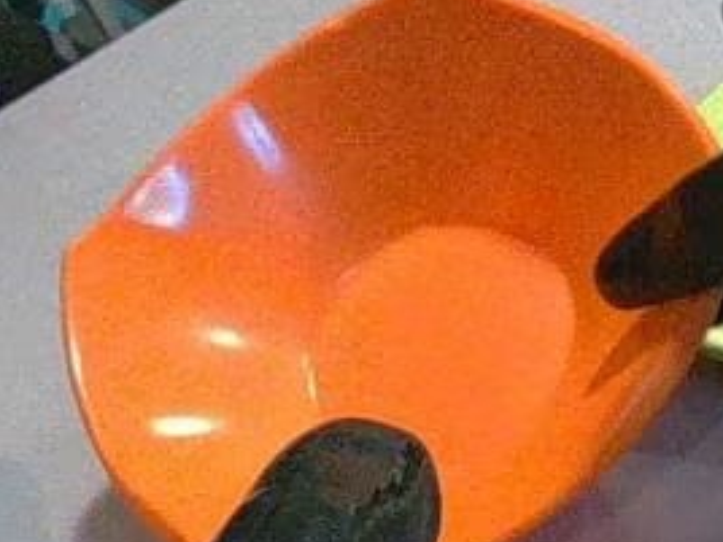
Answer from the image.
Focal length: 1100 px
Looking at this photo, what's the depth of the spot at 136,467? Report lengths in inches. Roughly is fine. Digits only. 12
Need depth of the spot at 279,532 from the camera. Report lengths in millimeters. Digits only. 76
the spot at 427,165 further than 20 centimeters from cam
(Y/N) Y.
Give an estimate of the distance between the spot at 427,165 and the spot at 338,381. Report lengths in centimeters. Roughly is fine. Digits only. 8
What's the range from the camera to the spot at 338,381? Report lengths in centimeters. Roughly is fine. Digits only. 35
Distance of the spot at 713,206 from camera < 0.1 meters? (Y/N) N.
